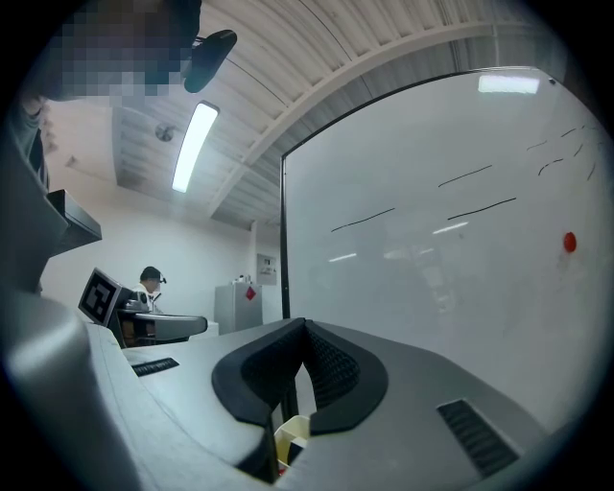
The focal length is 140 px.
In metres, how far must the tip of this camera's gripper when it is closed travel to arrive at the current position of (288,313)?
0.245

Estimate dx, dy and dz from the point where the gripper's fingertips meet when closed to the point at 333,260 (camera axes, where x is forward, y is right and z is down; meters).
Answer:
(0.186, 0.061, -0.021)

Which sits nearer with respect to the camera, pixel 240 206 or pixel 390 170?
pixel 390 170

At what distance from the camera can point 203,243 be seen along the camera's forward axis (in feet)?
8.314

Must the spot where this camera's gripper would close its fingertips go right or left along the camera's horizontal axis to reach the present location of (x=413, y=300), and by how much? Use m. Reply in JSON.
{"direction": "right", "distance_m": 0.173}

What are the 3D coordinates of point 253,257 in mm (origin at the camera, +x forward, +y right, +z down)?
(3129, -1186, 282)

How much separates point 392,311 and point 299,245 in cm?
24.3

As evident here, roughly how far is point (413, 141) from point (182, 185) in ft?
7.864

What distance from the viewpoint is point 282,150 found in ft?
6.012

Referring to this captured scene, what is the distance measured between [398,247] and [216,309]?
286.3 cm

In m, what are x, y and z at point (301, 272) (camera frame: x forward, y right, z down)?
(0.332, -0.012, 0.065)

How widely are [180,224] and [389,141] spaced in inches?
129.40

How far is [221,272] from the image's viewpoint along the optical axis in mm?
2634

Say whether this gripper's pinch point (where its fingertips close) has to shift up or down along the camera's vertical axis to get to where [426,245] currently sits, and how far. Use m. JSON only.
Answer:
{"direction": "up", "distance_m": 0.051}

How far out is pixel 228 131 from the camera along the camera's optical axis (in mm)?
1441

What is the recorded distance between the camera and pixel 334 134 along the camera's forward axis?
39.7 cm

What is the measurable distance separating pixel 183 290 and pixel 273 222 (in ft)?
8.175

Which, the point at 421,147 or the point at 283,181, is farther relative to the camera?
the point at 283,181

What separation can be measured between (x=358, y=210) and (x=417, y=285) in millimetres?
179

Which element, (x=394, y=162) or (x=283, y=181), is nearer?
(x=394, y=162)

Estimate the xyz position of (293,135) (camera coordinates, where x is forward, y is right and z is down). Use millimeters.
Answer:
(1643, -181, -1438)

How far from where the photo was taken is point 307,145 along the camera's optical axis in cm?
46.5

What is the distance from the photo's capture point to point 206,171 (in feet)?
6.297

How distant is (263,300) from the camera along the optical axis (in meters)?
2.913

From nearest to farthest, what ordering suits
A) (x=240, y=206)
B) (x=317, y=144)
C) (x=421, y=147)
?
(x=421, y=147) < (x=317, y=144) < (x=240, y=206)

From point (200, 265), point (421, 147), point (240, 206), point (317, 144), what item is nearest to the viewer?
point (421, 147)

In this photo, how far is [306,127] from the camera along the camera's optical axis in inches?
60.80
